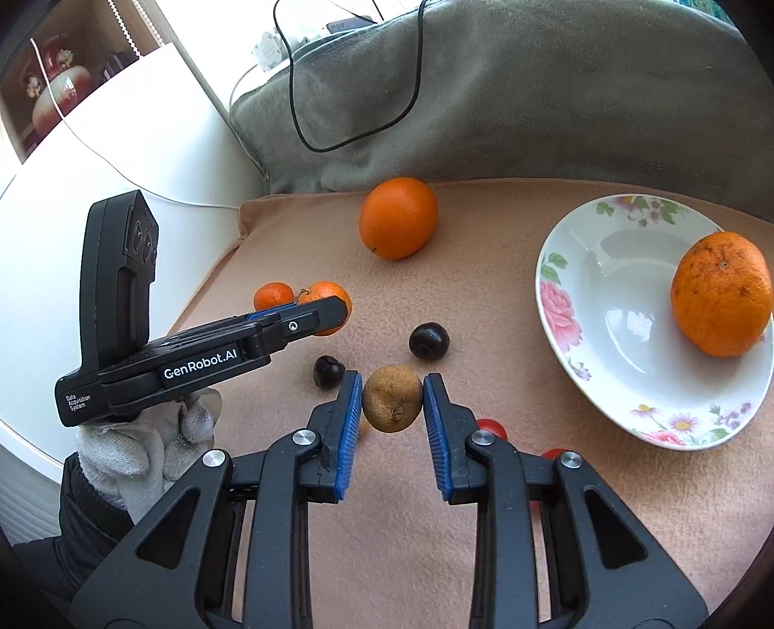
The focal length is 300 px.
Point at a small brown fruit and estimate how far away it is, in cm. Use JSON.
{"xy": [393, 387], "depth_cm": 11.0}
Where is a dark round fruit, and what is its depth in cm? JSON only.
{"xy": [428, 341], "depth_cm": 17.7}
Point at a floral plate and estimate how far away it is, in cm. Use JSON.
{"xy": [608, 261], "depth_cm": 16.0}
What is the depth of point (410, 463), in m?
0.15
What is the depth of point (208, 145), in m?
0.35
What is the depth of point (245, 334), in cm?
11.1
